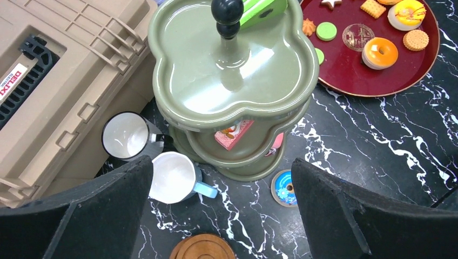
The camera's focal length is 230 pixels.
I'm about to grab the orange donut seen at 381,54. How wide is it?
7.2 cm
